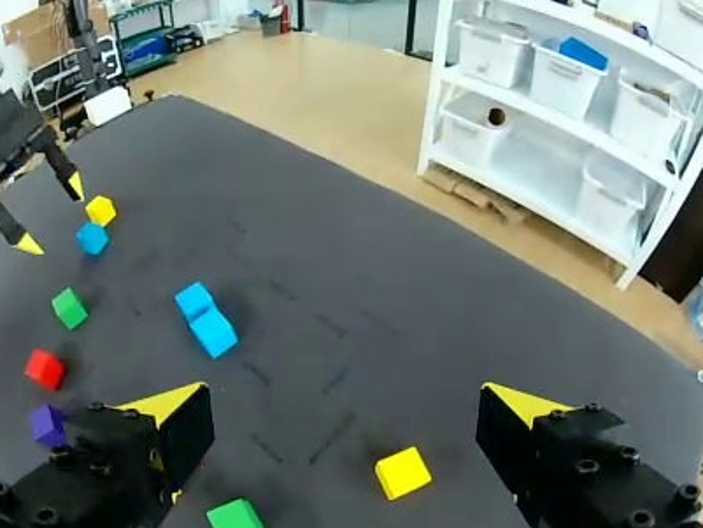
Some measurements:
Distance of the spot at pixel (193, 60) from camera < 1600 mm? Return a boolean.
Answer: false
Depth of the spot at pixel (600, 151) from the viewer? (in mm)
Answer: around 1322 mm
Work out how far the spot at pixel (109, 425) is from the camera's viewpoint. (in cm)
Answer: around 6.7 cm
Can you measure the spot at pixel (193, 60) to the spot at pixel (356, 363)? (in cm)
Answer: around 394.2 cm
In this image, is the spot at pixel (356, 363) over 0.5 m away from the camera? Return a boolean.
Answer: false
